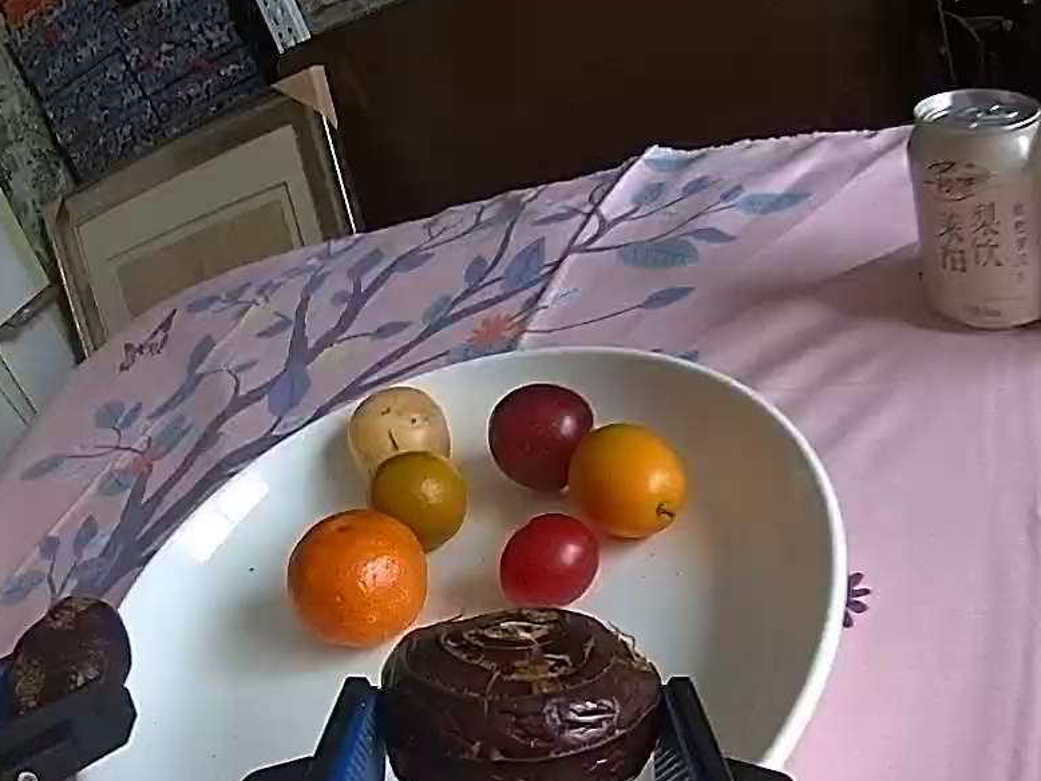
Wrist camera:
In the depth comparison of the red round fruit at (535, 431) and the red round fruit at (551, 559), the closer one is the red round fruit at (551, 559).
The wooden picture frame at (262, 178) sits 1168 millimeters from the camera.
